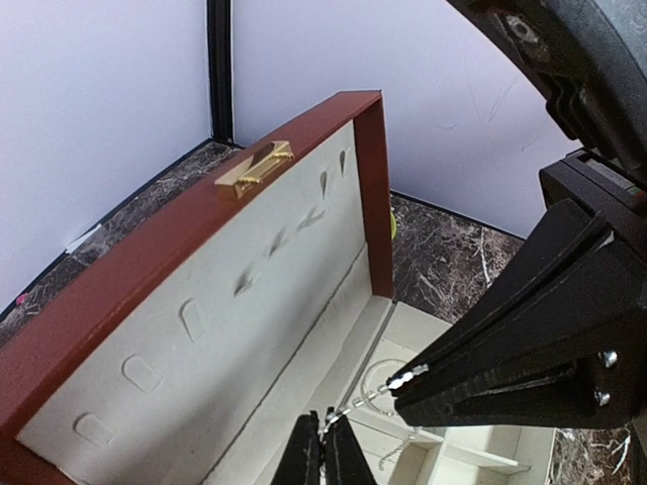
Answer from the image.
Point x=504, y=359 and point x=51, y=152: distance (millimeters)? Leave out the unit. 461
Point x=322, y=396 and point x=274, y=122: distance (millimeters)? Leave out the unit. 507
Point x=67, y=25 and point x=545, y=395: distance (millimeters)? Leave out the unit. 498
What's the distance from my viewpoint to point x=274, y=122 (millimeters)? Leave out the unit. 603
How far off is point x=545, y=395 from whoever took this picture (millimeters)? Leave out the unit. 86
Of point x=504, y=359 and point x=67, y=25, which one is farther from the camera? point x=67, y=25
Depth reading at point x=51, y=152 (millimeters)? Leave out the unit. 322
